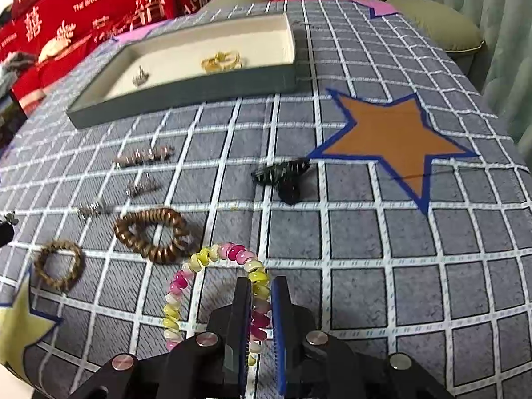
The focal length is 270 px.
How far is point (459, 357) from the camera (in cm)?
11.6
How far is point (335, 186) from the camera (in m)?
0.192
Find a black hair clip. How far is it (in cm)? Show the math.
Position in the image: (282, 175)
Edge pixels: (279, 163), (289, 204)
Size in pixels = √((289 - 279)² + (204 - 163)²) = 42 px
Actual size ≈ 2.9 cm
Distance from the camera = focal length × actual size / size in pixels = 270 × 2.9 / 42 = 18.6 cm
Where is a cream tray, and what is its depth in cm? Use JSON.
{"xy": [171, 59], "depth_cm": 36.1}
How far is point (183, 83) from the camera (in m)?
0.250
